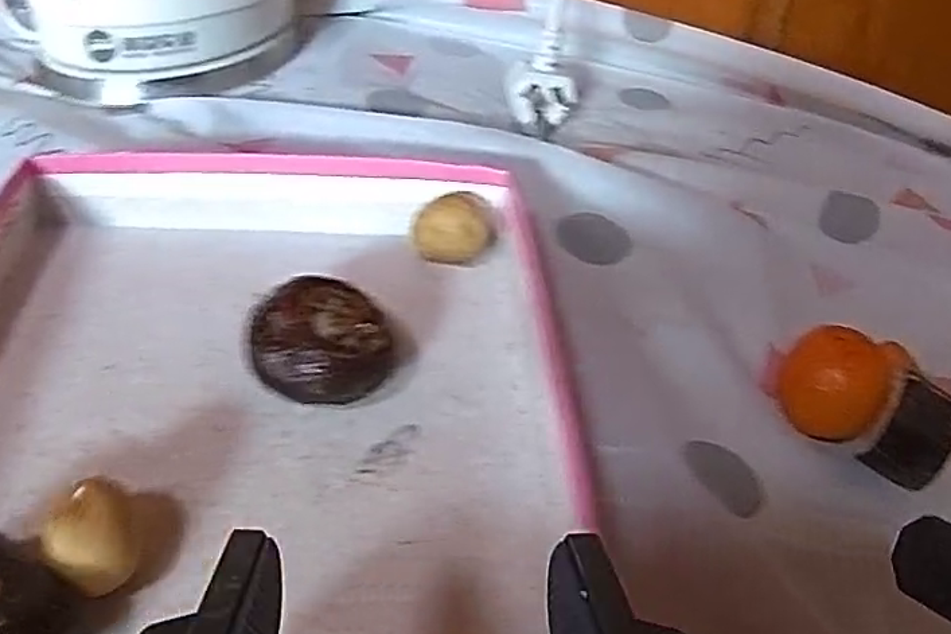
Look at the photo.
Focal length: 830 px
Work out how far the pink tray is from the camera's viewpoint.
A) 12.0 cm B) 25.6 cm
B
Let me know the depth of the small tan fruit at 92,547.
A) 18.0 cm B) 38.3 cm
A
Give your best guess for how wide the dark round fruit at 316,339 is.
A) 4.2 cm B) 1.3 cm C) 2.3 cm D) 7.7 cm
A
